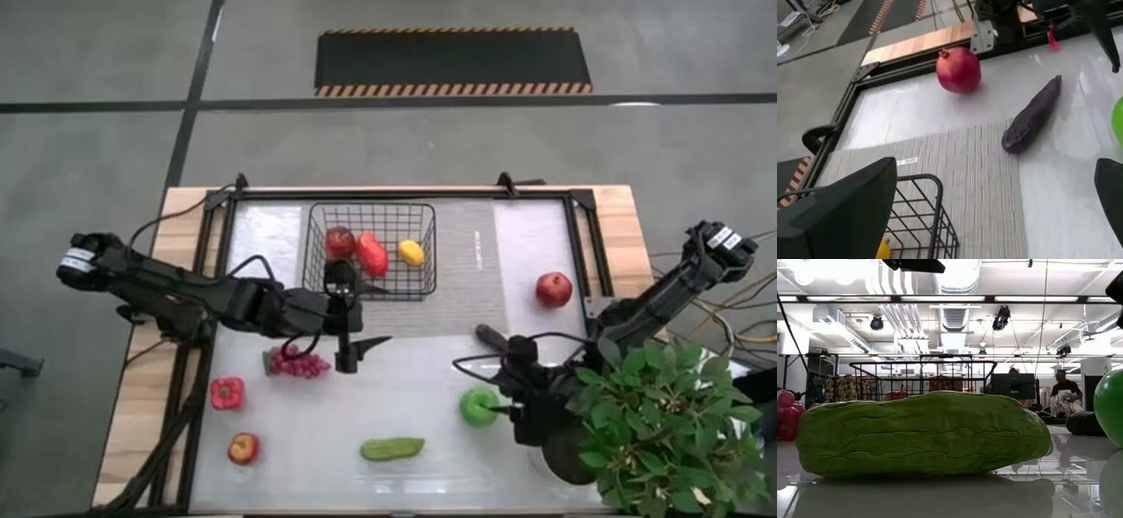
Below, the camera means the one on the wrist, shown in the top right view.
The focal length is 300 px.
1. How much depth separates the spot at pixel column 828, row 145 from the spot at pixel column 825, row 47? I need it in centimeters.
270.3
2. The spot at pixel column 909, row 14 or the spot at pixel column 907, row 221: which one is nearer the camera?
spot at pixel column 907, row 221
3. How far into the scene is the spot at pixel column 862, row 206, counting from the camera? I need it in centimeters.
8.2
4. If I'm looking through this camera, how far away is the spot at pixel column 1022, row 99? I need it in centimeters.
47.6
5. How far is the spot at pixel column 839, row 9 from me, looking through this camera? I need it in centimeters.
397.9
